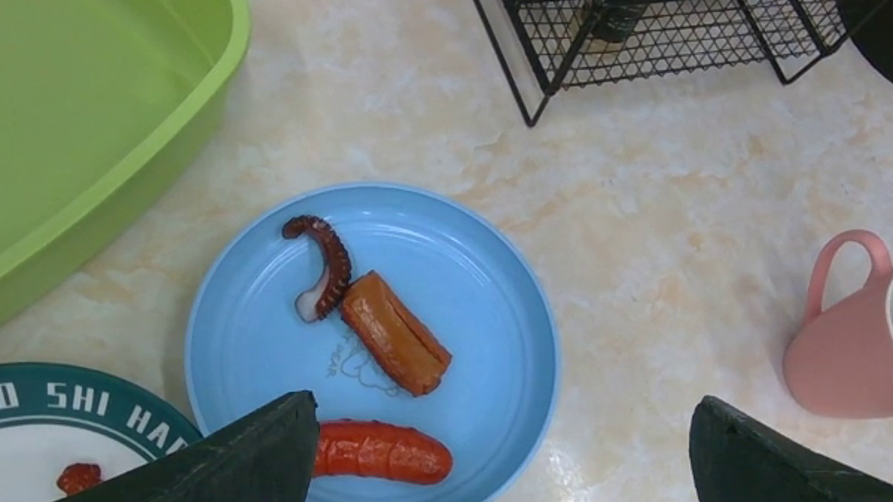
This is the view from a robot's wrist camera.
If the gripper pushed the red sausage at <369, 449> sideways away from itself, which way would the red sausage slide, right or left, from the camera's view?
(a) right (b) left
b
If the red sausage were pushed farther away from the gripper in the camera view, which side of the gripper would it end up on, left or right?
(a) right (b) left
b
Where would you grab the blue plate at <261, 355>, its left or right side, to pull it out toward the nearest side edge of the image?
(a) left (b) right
a
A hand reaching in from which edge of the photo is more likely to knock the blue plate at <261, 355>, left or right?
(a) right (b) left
b
